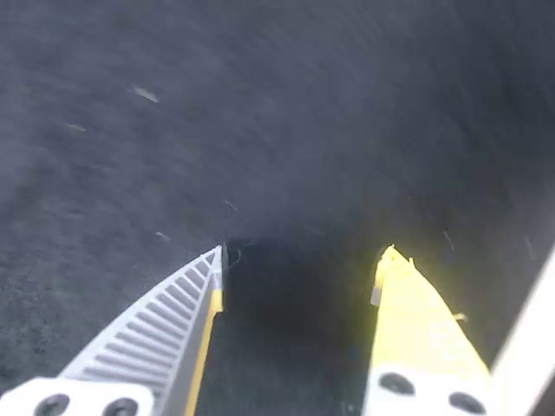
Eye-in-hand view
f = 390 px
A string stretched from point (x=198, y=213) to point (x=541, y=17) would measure 0.123m.
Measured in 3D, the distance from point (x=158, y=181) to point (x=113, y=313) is 0.047m.
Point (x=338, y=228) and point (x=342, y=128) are 0.032m apart.
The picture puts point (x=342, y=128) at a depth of 0.123m.
